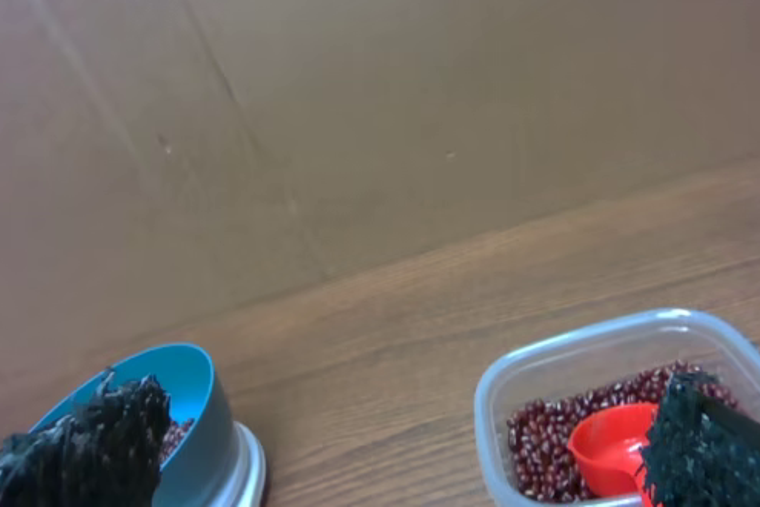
Query: how far is the hand from the bowl seen at (602, 352) at the finger tips
I need it in inches. Number only.
Result: 10.1
Query: hmm, the scoop seen at (607, 440)... left of my hand or right?
Result: right
Query: In the end effector frame, what up/down move lines me up with the scoop seen at (607, 440) in inches?
Result: down by 6.5
Query: Along the approach axis, how far is the scoop seen at (607, 440) ahead of the jaws in inches? Number only.
Result: 5.7
